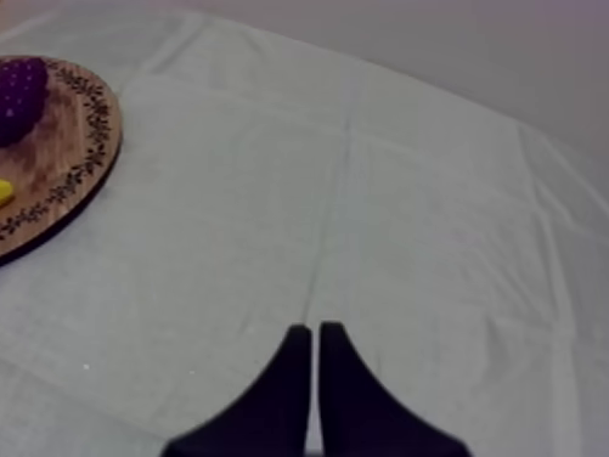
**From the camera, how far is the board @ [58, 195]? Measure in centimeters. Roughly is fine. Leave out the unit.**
33

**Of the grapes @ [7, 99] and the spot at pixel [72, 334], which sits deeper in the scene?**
grapes @ [7, 99]

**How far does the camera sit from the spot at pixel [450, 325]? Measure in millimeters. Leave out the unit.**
329

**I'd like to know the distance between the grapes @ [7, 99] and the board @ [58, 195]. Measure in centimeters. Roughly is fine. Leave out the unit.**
11

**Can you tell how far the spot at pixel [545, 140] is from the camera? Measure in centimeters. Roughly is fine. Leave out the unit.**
58

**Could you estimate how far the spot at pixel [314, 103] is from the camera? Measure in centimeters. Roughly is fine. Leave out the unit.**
50

